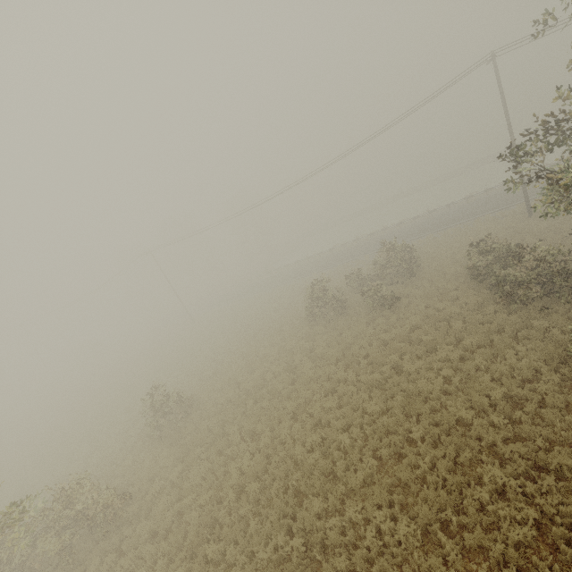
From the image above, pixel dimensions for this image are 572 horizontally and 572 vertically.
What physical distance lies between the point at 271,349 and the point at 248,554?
13.2 meters

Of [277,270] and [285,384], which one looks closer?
[285,384]

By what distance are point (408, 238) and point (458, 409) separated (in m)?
25.0

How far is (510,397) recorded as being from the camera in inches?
398

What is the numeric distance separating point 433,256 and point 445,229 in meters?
7.62

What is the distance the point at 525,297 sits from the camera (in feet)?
41.7

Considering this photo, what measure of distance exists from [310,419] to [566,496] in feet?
27.7

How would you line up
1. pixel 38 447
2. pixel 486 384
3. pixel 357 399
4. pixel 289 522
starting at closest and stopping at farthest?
pixel 289 522 → pixel 486 384 → pixel 357 399 → pixel 38 447

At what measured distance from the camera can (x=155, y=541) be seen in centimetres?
1127

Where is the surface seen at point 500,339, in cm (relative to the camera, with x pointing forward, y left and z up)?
(1257, -945, -234)

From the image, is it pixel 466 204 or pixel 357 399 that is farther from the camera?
pixel 466 204

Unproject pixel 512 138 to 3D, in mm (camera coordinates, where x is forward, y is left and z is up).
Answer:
(21125, -16735, 10860)

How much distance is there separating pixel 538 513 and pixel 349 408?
642 centimetres

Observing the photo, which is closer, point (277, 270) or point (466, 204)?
point (466, 204)

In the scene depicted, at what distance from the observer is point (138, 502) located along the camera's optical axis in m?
13.1

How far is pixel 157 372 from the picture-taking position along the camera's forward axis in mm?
28578

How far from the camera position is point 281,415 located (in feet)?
46.3

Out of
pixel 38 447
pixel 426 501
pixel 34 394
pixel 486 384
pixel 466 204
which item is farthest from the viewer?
pixel 34 394

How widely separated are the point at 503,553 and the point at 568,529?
156 cm

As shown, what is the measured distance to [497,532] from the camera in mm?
6820

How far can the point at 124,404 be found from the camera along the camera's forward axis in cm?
2448

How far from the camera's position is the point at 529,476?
7801 mm
